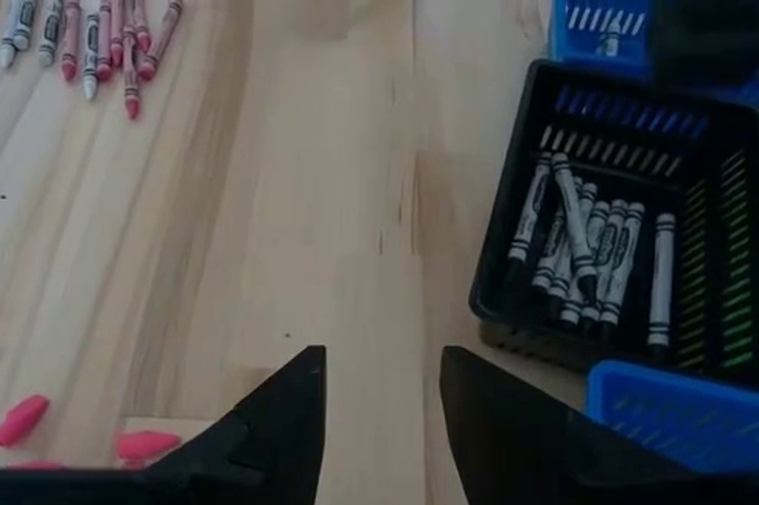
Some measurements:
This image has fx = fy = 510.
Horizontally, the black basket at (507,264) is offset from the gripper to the right.
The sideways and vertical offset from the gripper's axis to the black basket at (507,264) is 7.1 cm to the right and 2.2 cm down.
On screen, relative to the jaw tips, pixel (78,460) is lower.
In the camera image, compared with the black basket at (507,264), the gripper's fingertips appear lower.
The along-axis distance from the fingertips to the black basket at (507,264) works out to 14.6 cm.
